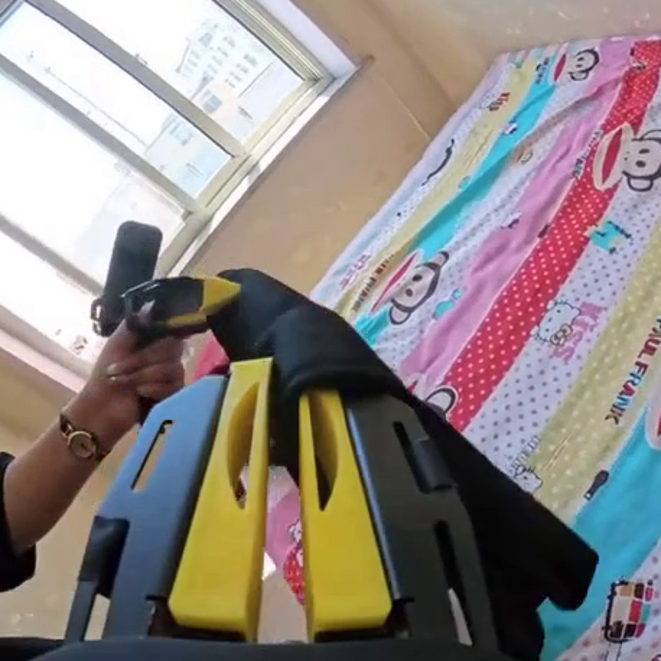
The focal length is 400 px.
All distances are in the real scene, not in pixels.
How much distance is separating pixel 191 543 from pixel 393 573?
0.122 ft

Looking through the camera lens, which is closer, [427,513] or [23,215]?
[427,513]

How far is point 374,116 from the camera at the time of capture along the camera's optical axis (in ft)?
5.342

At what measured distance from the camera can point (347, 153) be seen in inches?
64.09

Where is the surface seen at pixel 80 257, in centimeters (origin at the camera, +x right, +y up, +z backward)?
(-105.7, 34.0, -150.3)

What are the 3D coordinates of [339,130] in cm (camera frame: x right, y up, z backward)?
(5.6, 83.2, -158.8)

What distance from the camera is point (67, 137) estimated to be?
1.338 metres

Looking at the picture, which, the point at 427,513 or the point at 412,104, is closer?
the point at 427,513

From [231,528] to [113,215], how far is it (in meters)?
1.788

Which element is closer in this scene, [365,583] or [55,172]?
[365,583]

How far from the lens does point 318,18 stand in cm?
139.3

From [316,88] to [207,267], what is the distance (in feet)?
3.113

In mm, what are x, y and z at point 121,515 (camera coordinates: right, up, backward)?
(-41, -36, -66)

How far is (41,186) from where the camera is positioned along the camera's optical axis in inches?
53.16

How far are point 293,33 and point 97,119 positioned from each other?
2.979ft

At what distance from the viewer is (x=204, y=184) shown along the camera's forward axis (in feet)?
5.398

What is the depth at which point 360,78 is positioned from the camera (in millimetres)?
1552

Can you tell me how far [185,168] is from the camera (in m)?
1.592

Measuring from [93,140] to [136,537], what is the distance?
1.816 m

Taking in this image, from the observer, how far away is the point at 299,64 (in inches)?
63.95

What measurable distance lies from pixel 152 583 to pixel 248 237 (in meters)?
1.594
